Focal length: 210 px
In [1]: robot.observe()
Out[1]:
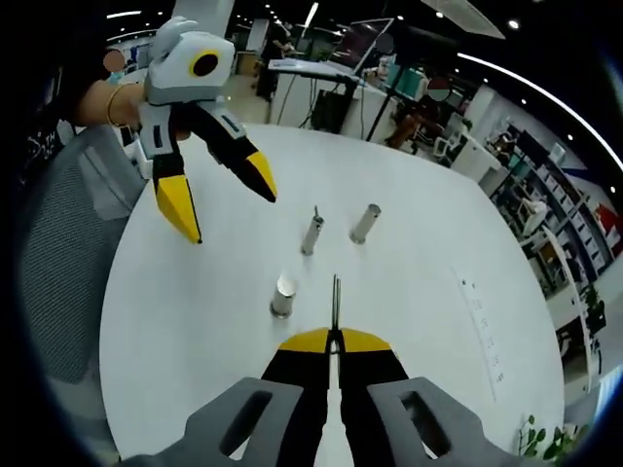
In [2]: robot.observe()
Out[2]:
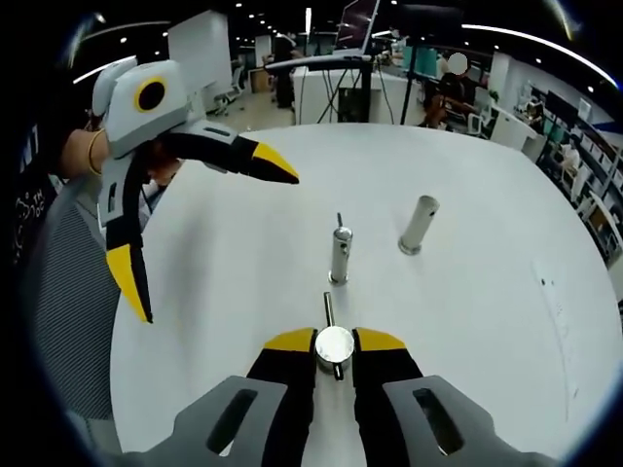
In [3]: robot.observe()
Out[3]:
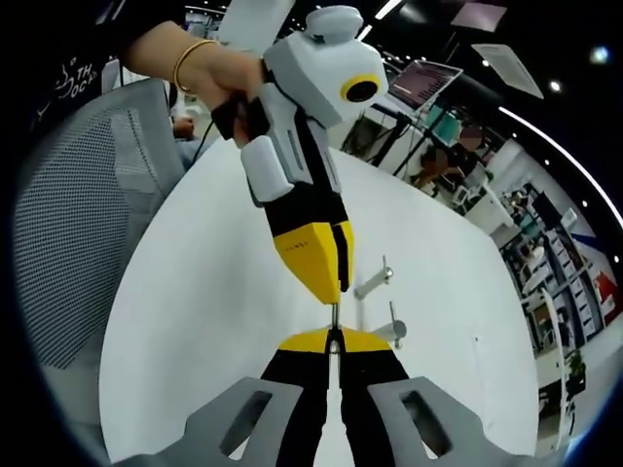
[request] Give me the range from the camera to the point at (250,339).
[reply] 0.174 metres
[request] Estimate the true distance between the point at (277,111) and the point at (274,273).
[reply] 0.178 metres
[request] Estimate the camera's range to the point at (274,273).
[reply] 0.231 metres
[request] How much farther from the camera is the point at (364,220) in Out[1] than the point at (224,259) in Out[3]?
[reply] 0.072 metres
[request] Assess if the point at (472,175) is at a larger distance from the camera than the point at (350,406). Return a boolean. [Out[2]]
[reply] true
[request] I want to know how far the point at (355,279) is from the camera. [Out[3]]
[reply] 0.277 metres
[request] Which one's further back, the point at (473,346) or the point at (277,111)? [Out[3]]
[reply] the point at (473,346)
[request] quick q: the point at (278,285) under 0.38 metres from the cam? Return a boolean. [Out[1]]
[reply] true
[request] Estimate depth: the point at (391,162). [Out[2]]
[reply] 0.326 metres
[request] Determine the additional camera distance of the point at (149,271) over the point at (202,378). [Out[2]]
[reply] 0.064 metres
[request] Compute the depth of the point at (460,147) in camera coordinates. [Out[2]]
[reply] 0.411 metres
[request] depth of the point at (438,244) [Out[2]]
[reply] 0.215 metres
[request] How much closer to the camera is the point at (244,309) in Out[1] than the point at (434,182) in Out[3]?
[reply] 1.885 metres
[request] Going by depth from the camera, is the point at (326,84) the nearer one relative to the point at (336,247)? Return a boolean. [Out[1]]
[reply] false
